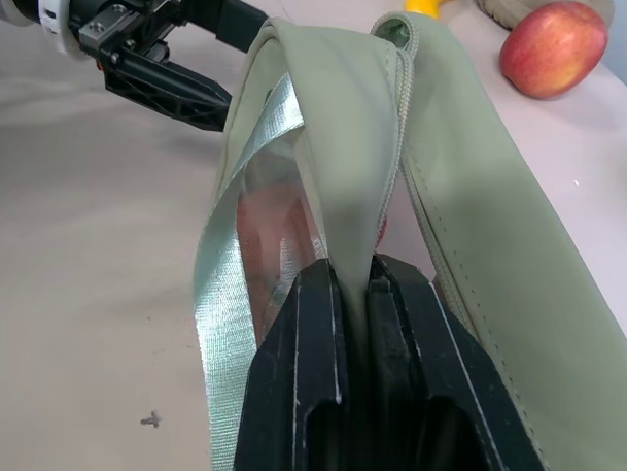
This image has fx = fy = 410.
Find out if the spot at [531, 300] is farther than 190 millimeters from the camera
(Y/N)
N
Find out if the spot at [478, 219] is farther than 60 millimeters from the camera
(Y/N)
Y
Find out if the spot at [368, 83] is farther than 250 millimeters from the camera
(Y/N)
N
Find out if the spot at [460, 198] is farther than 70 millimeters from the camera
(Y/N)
Y
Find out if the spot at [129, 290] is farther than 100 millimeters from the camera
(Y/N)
Y
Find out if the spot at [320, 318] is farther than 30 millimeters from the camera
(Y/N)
Y
